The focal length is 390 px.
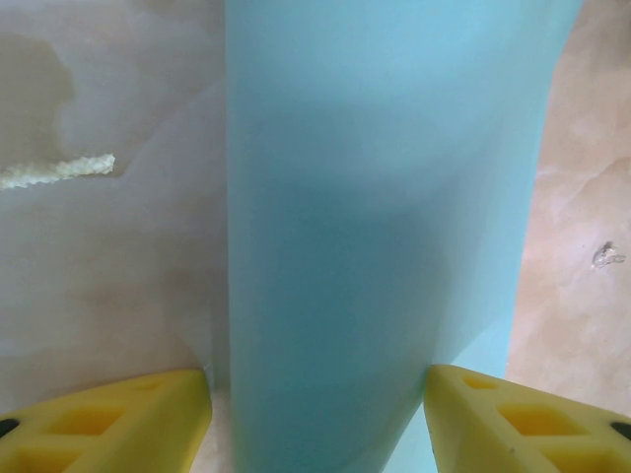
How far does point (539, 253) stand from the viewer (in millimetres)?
111

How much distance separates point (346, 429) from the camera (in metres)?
0.099

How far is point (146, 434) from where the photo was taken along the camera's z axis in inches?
2.57

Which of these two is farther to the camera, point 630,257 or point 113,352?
point 630,257

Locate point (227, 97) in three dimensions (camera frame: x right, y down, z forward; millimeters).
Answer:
(-16, -27, 74)

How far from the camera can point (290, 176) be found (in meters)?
0.079

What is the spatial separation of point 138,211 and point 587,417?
0.089 metres

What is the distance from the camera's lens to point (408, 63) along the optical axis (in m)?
0.079

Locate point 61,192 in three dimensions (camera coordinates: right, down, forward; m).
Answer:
(-0.045, -0.009, 0.070)

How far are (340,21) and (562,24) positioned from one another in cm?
5.8

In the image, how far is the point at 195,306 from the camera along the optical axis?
0.084 meters

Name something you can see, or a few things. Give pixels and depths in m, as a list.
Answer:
- paper (375,246): 0.088 m

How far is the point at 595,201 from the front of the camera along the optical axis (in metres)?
0.112

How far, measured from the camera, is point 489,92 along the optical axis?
8.7 cm

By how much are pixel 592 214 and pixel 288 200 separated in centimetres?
9.3

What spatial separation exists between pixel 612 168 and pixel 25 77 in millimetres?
142

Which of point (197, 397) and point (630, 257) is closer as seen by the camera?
point (197, 397)

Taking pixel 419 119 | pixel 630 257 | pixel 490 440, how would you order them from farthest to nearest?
pixel 630 257
pixel 419 119
pixel 490 440
